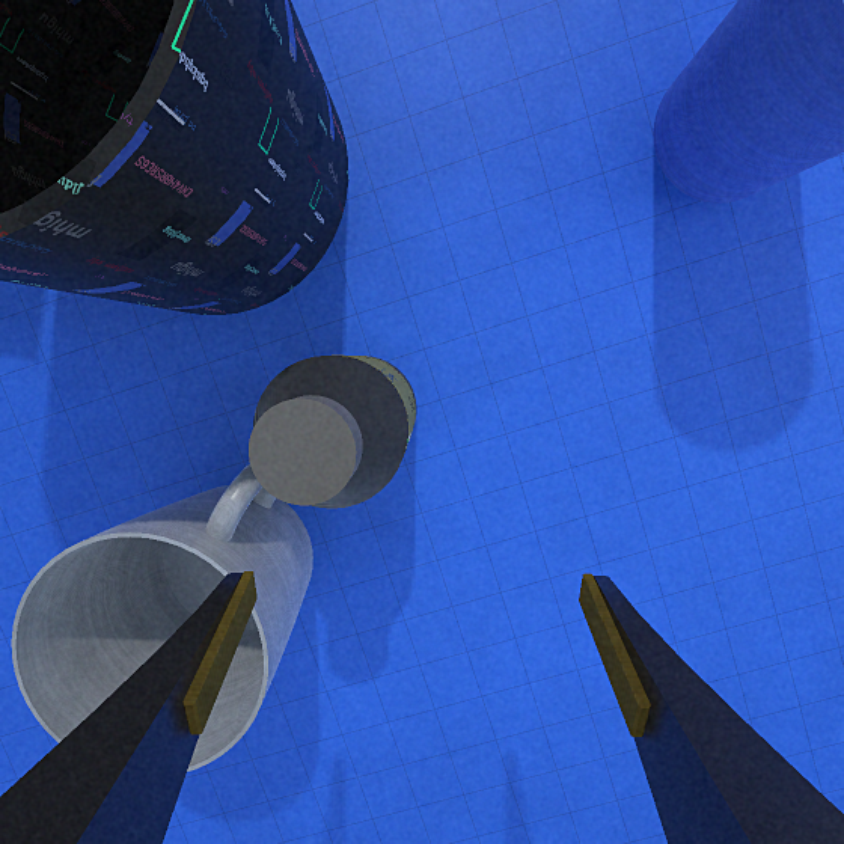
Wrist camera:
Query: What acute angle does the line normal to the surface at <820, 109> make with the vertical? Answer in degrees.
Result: 89°
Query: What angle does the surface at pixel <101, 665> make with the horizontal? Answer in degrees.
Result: 86°
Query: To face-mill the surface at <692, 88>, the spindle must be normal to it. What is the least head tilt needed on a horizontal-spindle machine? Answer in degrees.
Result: 2°
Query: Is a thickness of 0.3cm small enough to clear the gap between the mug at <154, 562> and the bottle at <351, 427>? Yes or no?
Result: Yes
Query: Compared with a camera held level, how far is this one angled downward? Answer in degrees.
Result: 83°
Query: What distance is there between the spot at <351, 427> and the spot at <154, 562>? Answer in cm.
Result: 17.9cm
